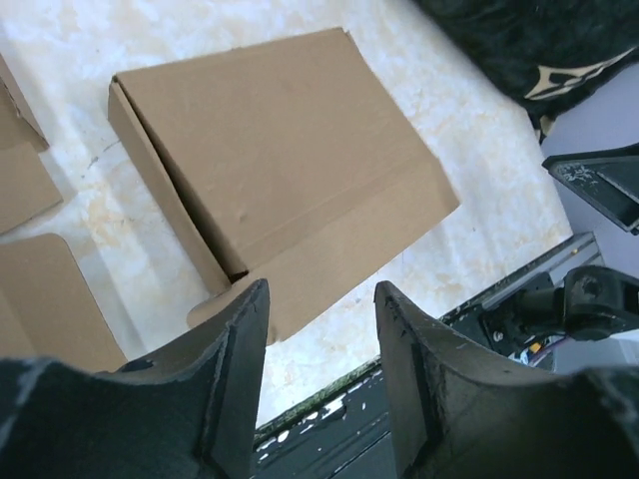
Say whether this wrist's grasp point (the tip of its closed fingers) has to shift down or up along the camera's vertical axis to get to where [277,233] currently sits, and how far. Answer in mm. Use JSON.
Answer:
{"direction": "up", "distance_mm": 25}

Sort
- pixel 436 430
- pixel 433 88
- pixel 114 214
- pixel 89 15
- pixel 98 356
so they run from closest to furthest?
pixel 436 430
pixel 98 356
pixel 114 214
pixel 89 15
pixel 433 88

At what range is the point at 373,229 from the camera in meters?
0.350

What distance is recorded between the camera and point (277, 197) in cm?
31.2

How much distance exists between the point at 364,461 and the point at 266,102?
363mm

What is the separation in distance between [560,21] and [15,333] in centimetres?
70.2

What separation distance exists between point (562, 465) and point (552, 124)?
879 millimetres

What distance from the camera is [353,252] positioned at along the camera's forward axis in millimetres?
332

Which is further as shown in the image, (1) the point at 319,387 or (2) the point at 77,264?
(1) the point at 319,387

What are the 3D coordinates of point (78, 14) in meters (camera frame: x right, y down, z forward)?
(-0.219, -0.201, 0.342)

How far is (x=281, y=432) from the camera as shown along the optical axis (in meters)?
0.359

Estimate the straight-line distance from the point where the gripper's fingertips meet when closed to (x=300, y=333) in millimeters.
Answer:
255

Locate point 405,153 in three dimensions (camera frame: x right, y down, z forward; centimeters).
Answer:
(8.4, -8.9, 40.1)

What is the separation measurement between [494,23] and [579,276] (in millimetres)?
376

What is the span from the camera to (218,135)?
307 mm

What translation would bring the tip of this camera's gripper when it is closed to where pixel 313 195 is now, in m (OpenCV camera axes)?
(-0.011, -0.057, 0.180)

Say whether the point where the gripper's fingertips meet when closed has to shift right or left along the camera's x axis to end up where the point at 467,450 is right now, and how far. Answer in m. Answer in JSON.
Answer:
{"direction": "right", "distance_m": 0.022}

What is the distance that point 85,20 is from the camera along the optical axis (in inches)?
13.56

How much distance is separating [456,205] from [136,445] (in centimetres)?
40.8

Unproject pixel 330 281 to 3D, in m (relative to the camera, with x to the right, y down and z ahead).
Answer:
(0.005, 0.034, 0.315)

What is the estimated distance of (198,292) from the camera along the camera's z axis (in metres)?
0.347

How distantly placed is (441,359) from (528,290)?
1.905ft

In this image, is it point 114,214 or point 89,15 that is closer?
point 114,214

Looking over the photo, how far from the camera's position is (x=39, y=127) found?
305 millimetres

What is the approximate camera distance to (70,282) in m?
0.294

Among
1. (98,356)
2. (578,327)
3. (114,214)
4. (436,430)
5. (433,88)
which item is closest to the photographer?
(436,430)

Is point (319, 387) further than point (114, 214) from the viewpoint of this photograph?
Yes
